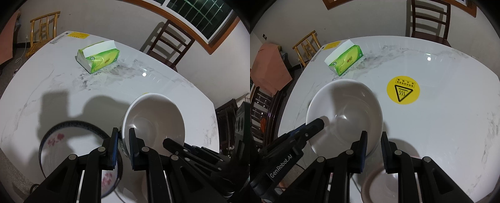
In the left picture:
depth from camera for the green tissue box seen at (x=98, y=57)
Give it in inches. 10.8 inches, roughly.
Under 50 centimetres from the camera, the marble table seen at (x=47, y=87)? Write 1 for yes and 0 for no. 1
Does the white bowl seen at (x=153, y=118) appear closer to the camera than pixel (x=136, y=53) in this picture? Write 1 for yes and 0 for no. 1
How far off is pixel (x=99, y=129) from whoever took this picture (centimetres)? It's about 20.8 centimetres away.
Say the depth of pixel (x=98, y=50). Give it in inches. Roughly 10.6 inches from the viewpoint.
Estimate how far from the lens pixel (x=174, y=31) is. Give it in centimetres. It's about 65.9 centimetres away.
